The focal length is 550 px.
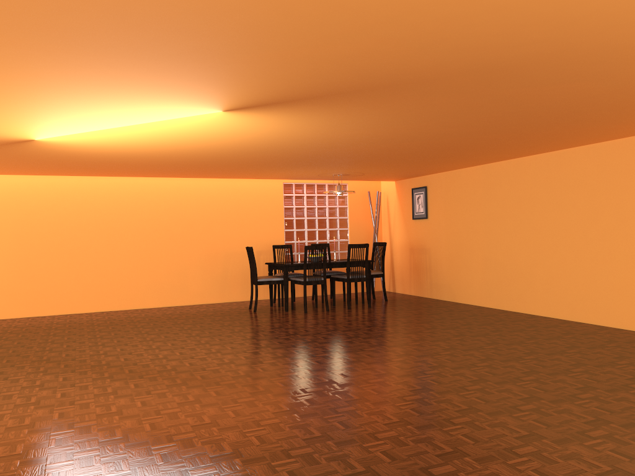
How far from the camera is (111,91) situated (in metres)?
2.92

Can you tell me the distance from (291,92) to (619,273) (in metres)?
3.65

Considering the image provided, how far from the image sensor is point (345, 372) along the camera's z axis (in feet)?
12.1

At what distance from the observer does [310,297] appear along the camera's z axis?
322 inches

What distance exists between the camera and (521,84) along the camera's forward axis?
3001mm

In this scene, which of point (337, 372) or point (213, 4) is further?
point (337, 372)

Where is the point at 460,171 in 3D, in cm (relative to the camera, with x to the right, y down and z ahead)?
(182, -84, 700)

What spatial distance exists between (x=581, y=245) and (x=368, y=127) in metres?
2.67

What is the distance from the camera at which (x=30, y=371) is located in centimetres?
394

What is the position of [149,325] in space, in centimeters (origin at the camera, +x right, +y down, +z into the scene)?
(-182, 94, 593)

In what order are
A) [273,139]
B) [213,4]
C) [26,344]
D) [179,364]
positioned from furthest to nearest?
[26,344] → [273,139] → [179,364] → [213,4]

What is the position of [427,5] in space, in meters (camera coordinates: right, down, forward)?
(0.38, -0.81, 1.92)

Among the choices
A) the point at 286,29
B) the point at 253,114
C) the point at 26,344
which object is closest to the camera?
the point at 286,29

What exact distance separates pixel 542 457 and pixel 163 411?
74.1 inches

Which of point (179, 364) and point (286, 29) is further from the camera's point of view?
point (179, 364)

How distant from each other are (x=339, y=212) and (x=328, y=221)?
236 mm

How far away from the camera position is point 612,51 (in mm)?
2480

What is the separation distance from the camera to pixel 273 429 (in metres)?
2.63

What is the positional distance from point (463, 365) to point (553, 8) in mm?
2473

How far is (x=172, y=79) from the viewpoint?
2.72 metres

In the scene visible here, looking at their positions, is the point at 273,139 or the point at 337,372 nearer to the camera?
the point at 337,372

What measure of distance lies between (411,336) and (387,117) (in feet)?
6.75

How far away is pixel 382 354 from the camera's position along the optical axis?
4.19 metres
